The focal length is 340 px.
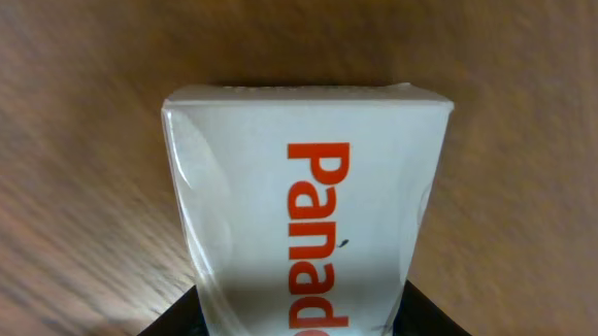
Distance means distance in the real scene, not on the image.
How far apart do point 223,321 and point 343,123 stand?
0.046 m

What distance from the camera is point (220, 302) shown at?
66mm

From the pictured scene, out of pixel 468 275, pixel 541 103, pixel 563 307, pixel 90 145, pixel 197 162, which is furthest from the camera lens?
pixel 563 307

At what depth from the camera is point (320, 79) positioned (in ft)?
0.283

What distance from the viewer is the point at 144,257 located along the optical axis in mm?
95

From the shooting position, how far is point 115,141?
8.2cm

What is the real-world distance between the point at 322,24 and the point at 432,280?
9.9cm

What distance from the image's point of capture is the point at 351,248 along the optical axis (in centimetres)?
6.4

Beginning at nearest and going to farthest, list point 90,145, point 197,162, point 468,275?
point 197,162 → point 90,145 → point 468,275

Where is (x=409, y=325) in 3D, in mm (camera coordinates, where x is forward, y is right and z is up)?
(66, 22, -31)

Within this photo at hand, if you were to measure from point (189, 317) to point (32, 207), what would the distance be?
5.1cm

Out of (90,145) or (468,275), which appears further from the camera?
(468,275)

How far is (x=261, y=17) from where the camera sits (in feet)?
0.255

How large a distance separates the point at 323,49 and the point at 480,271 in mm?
105

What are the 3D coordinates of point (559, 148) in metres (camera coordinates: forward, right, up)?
(0.113, 0.091, 0.007)

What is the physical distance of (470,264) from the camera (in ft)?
0.411

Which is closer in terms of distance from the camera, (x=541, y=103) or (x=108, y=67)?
(x=108, y=67)

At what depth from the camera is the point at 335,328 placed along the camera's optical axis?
70 millimetres

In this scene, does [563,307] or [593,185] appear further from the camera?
[563,307]

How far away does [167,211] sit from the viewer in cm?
9.1

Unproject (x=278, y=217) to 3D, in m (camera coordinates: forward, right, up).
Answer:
(0.060, -0.004, -0.009)

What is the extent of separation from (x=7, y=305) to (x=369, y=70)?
0.115 metres

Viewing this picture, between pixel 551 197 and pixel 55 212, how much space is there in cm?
15.9
